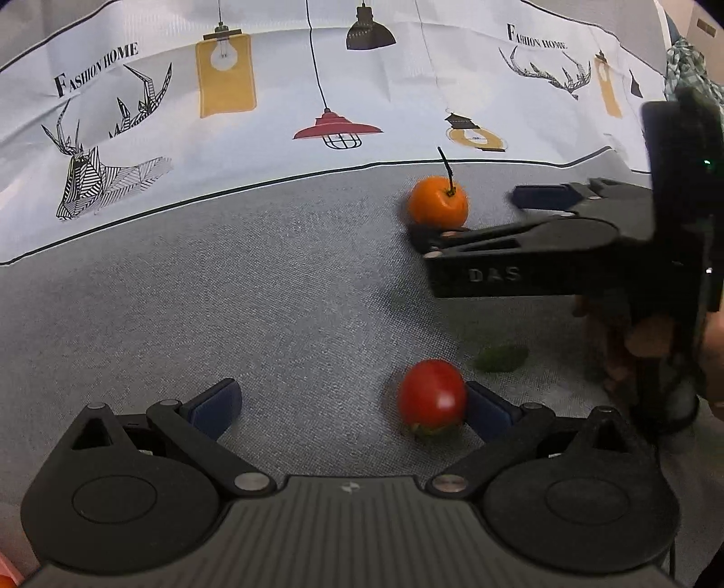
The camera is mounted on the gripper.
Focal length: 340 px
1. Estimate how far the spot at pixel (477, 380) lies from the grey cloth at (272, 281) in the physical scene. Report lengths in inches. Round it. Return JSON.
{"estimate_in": 5}
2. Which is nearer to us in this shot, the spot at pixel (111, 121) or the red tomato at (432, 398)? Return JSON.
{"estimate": "red tomato at (432, 398)"}
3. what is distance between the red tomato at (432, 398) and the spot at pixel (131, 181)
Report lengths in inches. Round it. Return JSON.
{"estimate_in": 11}
